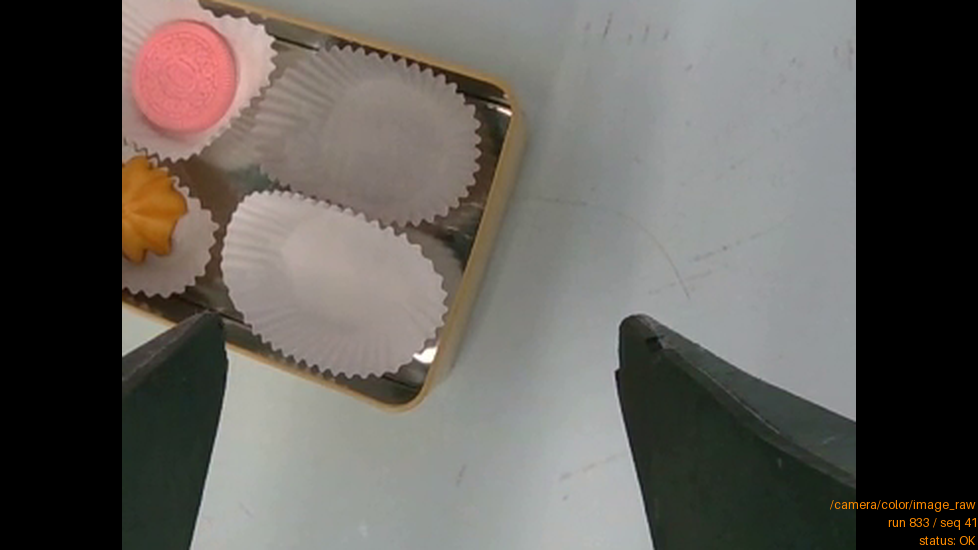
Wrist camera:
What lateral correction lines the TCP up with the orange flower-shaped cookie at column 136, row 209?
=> left 11.3 cm
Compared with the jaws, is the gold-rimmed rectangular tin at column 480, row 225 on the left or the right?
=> right
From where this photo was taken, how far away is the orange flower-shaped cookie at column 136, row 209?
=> 30.6 cm
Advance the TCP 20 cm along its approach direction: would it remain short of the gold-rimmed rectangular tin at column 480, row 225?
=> nope
